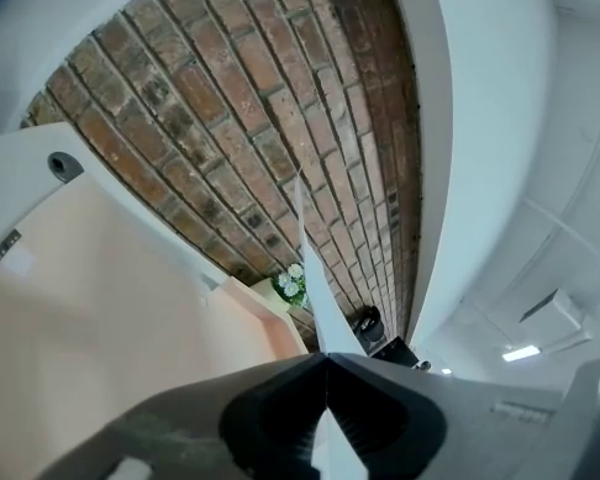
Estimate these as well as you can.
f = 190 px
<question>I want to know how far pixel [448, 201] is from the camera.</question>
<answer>Roughly 48.7 centimeters</answer>
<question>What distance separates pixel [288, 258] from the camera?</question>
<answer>Roughly 54.1 centimeters</answer>
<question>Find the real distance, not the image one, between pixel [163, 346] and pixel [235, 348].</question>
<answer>Roughly 13.9 centimeters</answer>
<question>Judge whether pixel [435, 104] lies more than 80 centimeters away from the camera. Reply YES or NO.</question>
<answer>NO</answer>
